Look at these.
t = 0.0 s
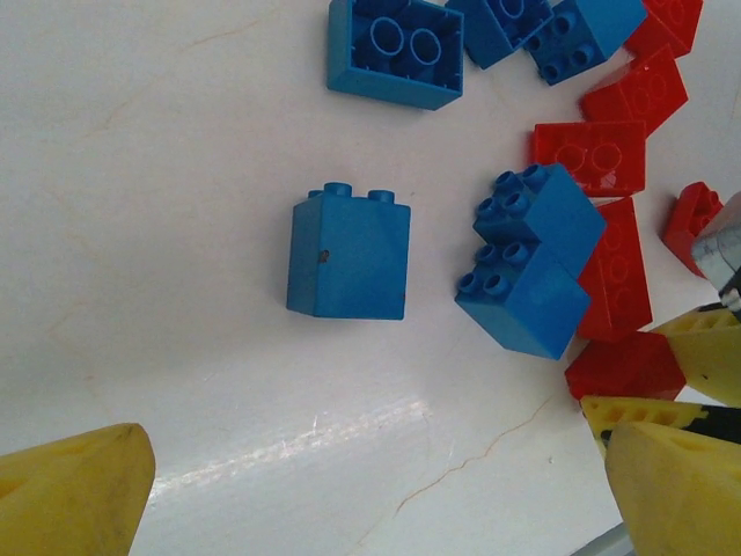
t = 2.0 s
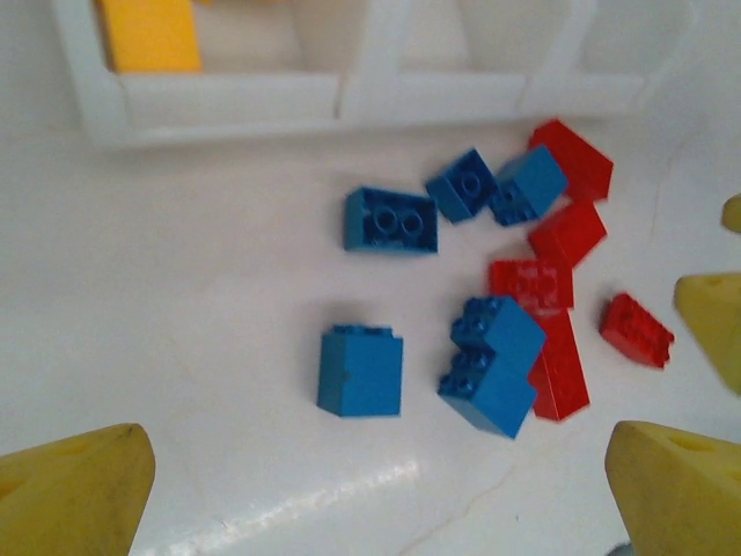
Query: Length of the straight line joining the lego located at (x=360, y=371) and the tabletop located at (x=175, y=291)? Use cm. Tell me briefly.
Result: approx 9.3 centimetres
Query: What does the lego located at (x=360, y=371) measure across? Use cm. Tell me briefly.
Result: 4.2 centimetres, roughly.
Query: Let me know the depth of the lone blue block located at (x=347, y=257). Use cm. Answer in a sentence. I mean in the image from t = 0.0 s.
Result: I'd say 14.2 centimetres.
